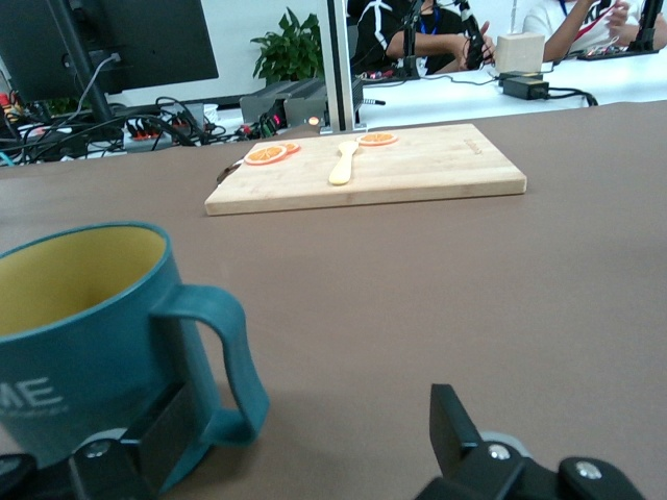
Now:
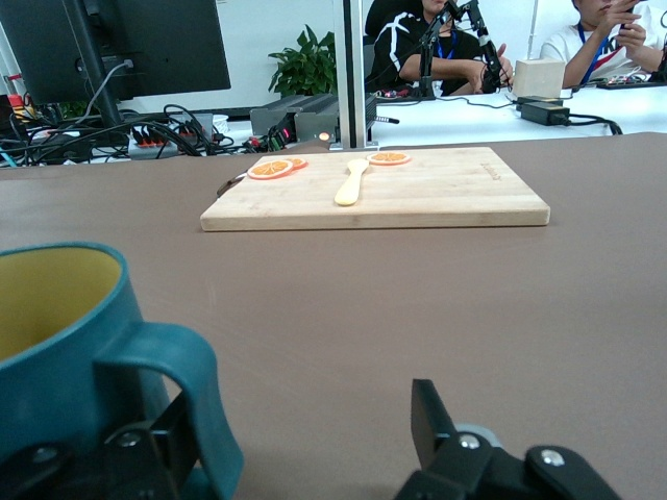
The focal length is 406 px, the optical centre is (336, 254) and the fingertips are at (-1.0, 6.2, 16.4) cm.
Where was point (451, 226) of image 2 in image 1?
[437, 198]
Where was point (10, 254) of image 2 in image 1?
[62, 235]
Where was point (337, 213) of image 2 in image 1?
[331, 192]
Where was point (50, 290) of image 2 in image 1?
[100, 263]
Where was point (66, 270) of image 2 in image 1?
[115, 245]
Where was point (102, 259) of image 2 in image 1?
[147, 235]
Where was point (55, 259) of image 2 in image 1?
[105, 237]
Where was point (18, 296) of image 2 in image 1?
[74, 269]
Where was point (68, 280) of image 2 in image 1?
[115, 255]
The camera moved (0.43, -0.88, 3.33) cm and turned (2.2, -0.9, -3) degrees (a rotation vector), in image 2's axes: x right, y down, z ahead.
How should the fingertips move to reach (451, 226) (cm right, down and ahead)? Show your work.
In image 1: (437, 198)
Lens distortion: small
Corrected for the turn = (437, 198) rotated by (-2.2, 0.9, 3) degrees = (446, 219)
Disparity in y = 219 - 226 = -7 px, too small to triangulate
Estimated depth ~ 37.4 cm
Right of the camera = (x - centre x) * depth / focal length = (451 - 336) * 37.4 / 406 = 10.6 cm
Down from the camera = (y - centre y) * depth / focal length = (226 - 254) * 37.4 / 406 = -2.6 cm
From the fingertips = (right, down, depth) - fingertips = (10.6, -2.6, 37.4) - (-1.0, 6.2, 16.4) = (11.6, -8.8, 21.0) cm
Would closing now pinch that exact spot? no
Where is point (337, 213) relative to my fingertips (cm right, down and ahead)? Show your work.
In image 1: (331, 192)
Lens distortion: small
Corrected for the turn = (331, 192) rotated by (-2.2, 0.9, 3) degrees = (340, 208)
Disparity in y = 208 - 213 = -5 px, too small to triangulate
Estimated depth ~ 38.3 cm
Right of the camera = (x - centre x) * depth / focal length = (337 - 336) * 38.3 / 406 = 0.1 cm
Down from the camera = (y - centre y) * depth / focal length = (213 - 254) * 38.3 / 406 = -3.9 cm
From the fingertips = (right, down, depth) - fingertips = (0.1, -3.9, 38.3) - (-1.0, 6.2, 16.4) = (1.1, -10.1, 21.9) cm
Would closing now pinch that exact spot? no
